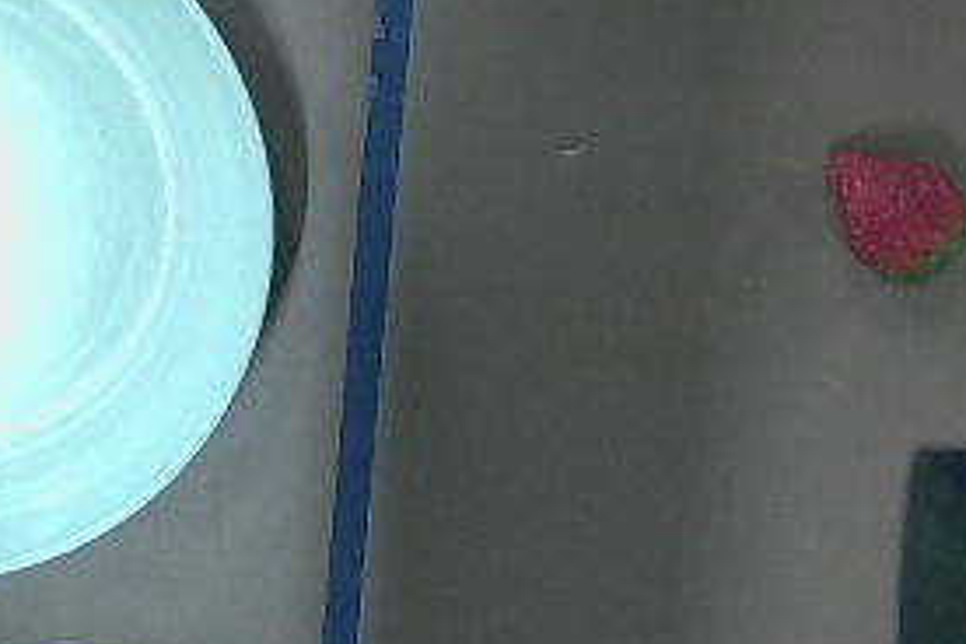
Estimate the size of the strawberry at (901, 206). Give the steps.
True size: about 3.2 cm
Edge pixels: (886, 156), (923, 277)
Size in pixels = sqrt((923 - 886)^2 + (277 - 156)^2) = 127 px
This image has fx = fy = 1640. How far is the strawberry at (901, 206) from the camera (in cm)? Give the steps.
Distance from the camera = focal length * true size / size in pixels = 1640 * 3.2 / 127 = 41.3 cm
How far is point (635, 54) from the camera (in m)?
0.43
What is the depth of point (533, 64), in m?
0.43
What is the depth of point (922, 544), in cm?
14.1
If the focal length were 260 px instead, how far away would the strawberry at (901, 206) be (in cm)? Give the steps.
Distance from the camera = focal length * true size / size in pixels = 260 * 3.2 / 127 = 6.6 cm
